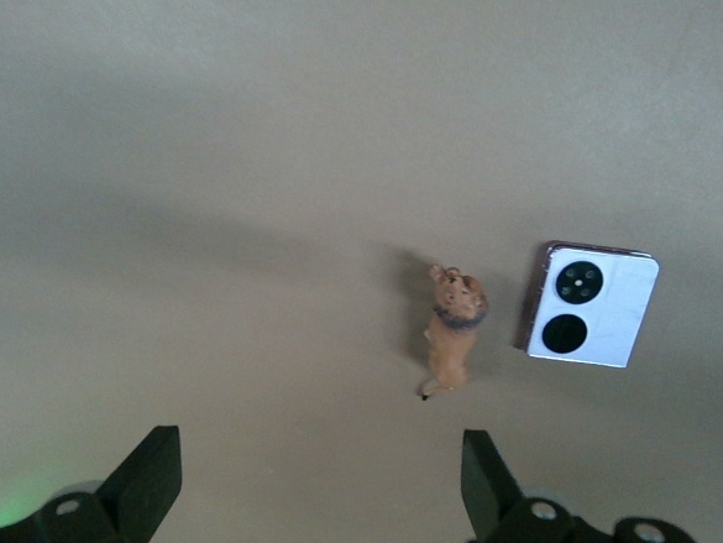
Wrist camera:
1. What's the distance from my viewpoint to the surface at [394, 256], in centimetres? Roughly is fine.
approximately 35 centimetres
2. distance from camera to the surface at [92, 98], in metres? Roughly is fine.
approximately 0.33 metres
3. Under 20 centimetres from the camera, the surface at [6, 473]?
no
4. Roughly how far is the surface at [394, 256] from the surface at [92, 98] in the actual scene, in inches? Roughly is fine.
approximately 9 inches
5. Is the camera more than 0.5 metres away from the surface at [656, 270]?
no
